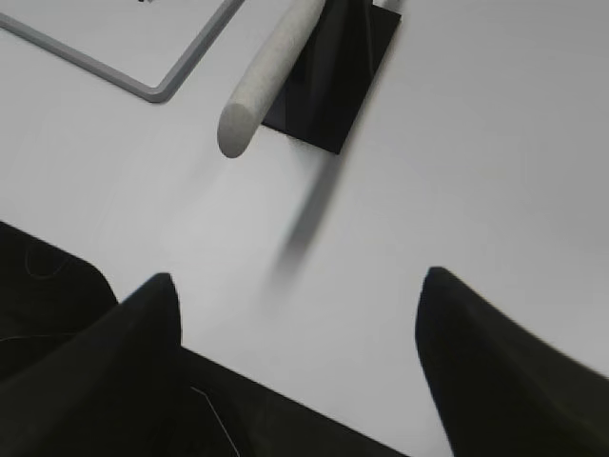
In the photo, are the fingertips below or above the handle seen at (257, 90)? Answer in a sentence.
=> In the photo, the fingertips are below the handle seen at (257, 90).
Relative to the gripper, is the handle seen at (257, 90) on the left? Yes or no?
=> yes
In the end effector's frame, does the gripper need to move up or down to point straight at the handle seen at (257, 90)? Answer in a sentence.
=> For pointing at the handle seen at (257, 90), the required vertical shift in the gripper's frame is up.
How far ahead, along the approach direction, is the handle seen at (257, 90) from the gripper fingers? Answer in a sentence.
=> For the fingertips to be even with the handle seen at (257, 90), the arm must advance 0.135 metres.
